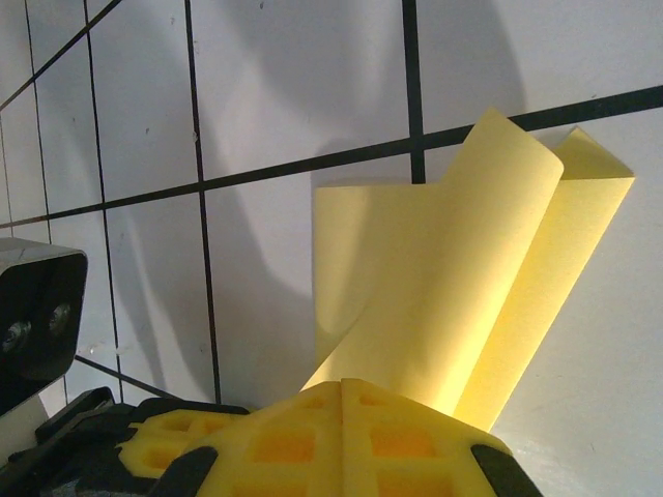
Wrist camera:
Q1. When you look at this photo, can you tell me which of the two, pixel (614, 146) or pixel (74, 112), is positioned farther away from the camera that took it?
A1. pixel (74, 112)

Q2. what is distance of pixel (345, 393) to the camera
A2. ~8.1cm

Q3. Pixel (346, 274) is less than 20cm from camera, true? True or false?
A3. true

Q4. Is pixel (354, 77) more than 8cm from where the picture was taken? True or false?
A4. true

Q5. Pixel (74, 112) and pixel (354, 77): distance?
A5. ~21.6cm

